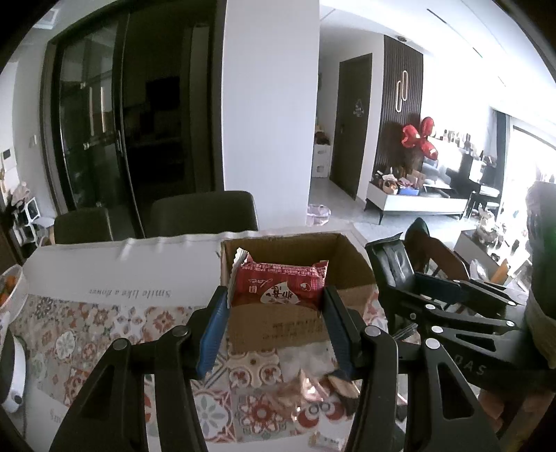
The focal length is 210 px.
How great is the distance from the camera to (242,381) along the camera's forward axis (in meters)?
0.294

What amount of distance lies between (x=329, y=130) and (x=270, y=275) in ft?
12.322

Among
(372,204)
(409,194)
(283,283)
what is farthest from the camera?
(372,204)

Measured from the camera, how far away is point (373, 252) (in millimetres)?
156

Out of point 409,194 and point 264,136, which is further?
point 409,194

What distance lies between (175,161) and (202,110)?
424 mm

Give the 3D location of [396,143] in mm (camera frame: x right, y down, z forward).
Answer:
(1470, -1131, 2120)

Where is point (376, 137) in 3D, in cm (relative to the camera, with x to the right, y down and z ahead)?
(118.5, -116.7, 212.9)

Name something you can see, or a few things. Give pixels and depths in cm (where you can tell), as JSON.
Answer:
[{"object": "patterned tablecloth", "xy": [86, 333]}, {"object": "red snack packet", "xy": [278, 286], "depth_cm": 11.1}, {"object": "cardboard box", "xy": [296, 320], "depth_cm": 29.7}]

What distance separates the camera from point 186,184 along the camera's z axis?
1471 millimetres

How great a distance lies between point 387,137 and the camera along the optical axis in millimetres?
2078

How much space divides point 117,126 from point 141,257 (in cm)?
116.8

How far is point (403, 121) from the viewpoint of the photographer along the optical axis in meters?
1.955

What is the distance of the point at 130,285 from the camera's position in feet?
1.474

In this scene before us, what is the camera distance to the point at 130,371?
0.051m

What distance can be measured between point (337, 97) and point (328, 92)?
1.179ft

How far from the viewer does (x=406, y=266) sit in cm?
15.8
